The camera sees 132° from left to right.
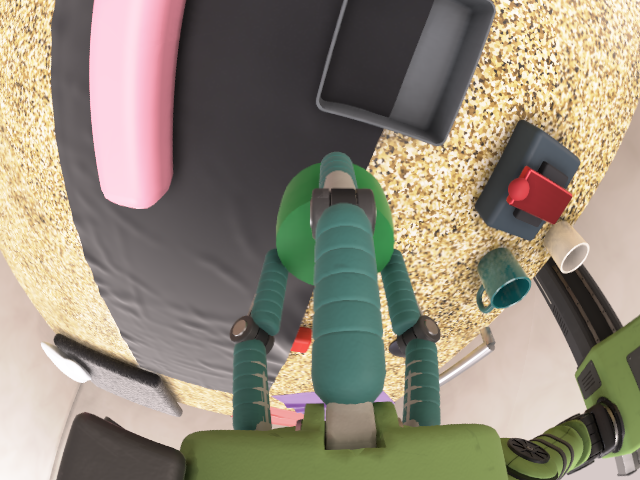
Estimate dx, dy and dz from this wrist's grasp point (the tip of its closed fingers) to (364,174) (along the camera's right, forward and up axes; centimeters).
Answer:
(1.5, 0.3, 3.4)

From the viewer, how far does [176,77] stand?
24.2 centimetres

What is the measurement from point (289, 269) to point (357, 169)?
61mm

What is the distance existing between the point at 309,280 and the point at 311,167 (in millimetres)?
58

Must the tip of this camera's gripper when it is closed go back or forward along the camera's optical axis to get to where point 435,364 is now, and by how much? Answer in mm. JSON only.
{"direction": "back", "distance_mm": 36}

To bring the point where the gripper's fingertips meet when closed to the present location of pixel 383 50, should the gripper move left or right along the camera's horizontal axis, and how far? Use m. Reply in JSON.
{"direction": "right", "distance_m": 0.055}

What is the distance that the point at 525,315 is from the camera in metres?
1.279

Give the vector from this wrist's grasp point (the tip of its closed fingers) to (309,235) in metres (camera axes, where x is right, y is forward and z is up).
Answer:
(-0.012, -0.007, 0.004)

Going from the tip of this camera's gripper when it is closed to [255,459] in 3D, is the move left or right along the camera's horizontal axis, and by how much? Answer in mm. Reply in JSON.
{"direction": "left", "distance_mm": 17}

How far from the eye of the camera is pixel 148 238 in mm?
390

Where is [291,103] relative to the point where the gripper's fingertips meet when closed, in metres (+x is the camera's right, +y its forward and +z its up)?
(-0.037, 0.132, 0.143)

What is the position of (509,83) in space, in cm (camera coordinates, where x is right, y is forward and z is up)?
(21.8, 23.1, 18.0)

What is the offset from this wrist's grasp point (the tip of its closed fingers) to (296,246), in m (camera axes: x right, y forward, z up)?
(-0.018, -0.002, -0.001)

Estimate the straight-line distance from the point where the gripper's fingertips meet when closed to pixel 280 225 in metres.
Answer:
0.028

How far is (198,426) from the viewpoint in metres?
1.927

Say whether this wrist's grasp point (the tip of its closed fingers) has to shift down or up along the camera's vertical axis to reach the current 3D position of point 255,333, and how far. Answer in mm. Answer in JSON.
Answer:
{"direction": "down", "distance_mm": 37}

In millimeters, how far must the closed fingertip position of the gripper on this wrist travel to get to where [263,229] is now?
258

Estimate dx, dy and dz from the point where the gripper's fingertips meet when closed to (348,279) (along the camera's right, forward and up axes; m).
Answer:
(-0.002, -0.079, -0.006)

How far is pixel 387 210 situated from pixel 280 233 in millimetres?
50

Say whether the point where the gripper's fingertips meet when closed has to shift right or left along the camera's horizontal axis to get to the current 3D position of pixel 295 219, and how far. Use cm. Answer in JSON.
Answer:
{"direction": "left", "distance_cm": 1.8}
